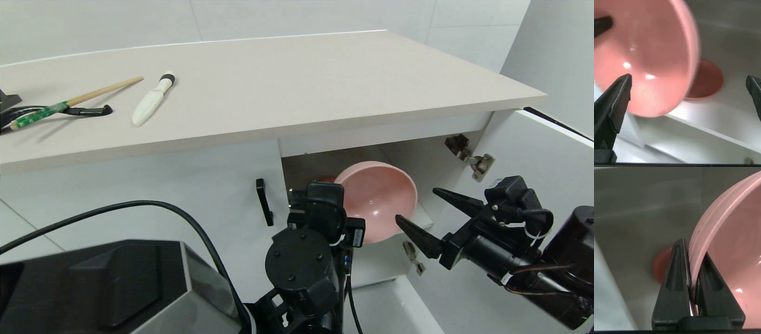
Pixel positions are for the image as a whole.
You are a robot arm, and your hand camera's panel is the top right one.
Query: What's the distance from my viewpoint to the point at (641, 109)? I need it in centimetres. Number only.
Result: 19.0
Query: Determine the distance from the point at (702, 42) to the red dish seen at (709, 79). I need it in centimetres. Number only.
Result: 20.3
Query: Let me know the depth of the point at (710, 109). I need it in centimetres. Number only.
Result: 36.4
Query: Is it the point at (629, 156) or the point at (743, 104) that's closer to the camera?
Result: point at (743, 104)
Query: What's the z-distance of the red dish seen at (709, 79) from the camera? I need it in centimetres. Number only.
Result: 41.7
